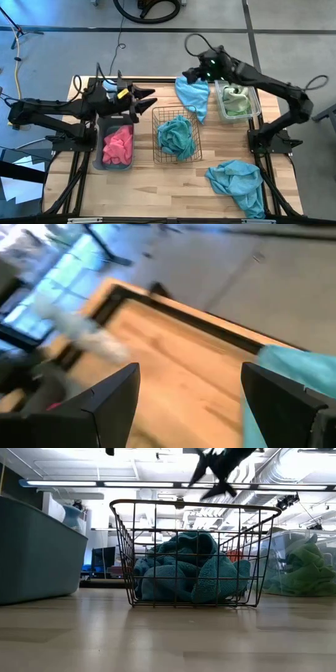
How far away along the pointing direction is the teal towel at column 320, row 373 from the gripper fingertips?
Approximately 0.166 m.
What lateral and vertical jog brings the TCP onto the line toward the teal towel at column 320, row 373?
Right 0.209 m / down 0.103 m.
